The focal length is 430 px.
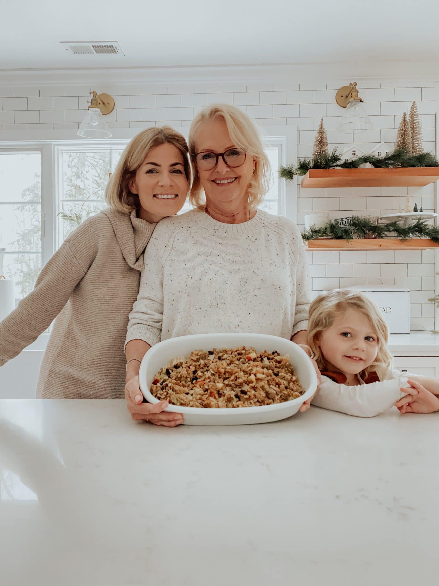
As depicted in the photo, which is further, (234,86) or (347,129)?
(234,86)

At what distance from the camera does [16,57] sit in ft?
10.0

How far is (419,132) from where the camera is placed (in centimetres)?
303

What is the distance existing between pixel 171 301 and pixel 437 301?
2651mm

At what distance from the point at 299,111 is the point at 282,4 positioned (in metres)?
0.90

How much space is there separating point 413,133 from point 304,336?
2450mm

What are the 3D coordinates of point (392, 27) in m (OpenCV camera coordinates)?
(1.07, -1.64, 2.66)

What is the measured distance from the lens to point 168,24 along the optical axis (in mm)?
2600

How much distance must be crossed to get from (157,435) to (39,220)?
10.2 ft

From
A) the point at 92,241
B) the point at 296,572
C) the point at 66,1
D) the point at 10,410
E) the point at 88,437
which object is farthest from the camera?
the point at 66,1

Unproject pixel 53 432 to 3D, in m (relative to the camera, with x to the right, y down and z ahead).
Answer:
(-0.33, 0.28, 0.86)

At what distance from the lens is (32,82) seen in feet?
10.8

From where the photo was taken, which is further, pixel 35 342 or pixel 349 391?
pixel 35 342

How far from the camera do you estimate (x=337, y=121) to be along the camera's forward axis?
126 inches

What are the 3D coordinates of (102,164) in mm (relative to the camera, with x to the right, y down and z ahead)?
(-952, -1042, 3498)

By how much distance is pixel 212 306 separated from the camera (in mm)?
1199

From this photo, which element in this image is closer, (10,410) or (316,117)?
(10,410)

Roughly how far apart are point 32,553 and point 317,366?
73cm

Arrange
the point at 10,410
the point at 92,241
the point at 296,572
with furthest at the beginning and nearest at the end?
the point at 92,241 → the point at 10,410 → the point at 296,572

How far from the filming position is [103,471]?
0.69 meters

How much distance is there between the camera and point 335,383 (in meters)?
1.03

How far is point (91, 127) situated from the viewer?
290 cm

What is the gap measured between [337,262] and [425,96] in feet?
4.54
